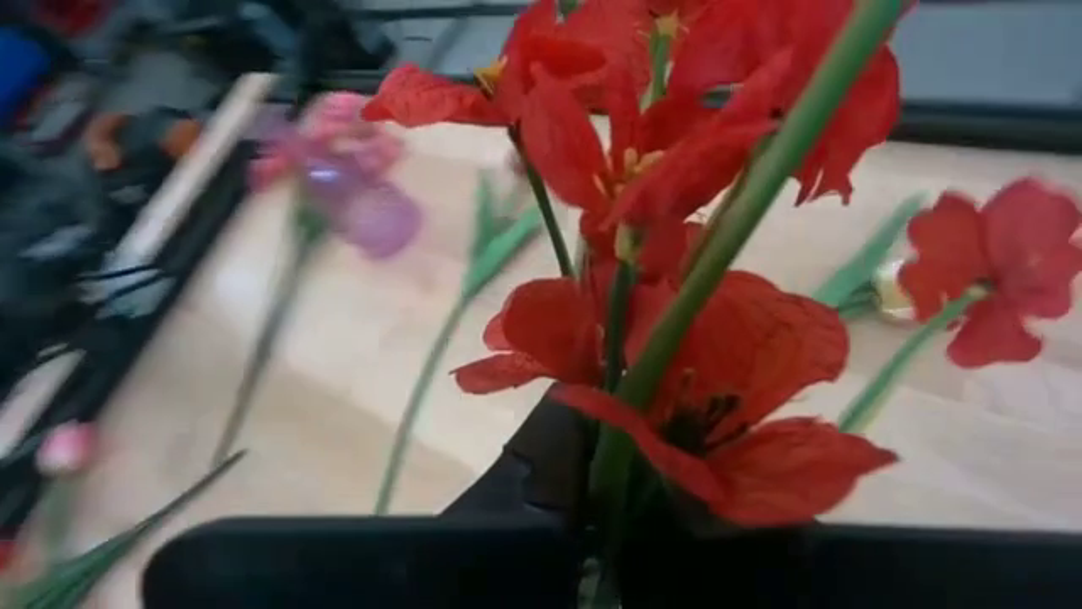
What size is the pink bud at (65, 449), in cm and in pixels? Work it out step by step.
Real size ≈ 4.9 cm
Opposite edges: (65, 423), (65, 474)
Apparent size = 474 - 423 = 51 px
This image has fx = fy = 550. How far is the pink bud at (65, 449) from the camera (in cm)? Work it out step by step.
Depth = focal length · real size / apparent size = 550 · 4.9 / 51 = 52.8 cm
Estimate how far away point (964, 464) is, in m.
0.267
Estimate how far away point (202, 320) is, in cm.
57.1
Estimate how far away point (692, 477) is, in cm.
6.7
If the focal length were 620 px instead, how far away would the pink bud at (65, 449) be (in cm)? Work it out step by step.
Depth = focal length · real size / apparent size = 620 · 4.9 / 51 = 59.6 cm
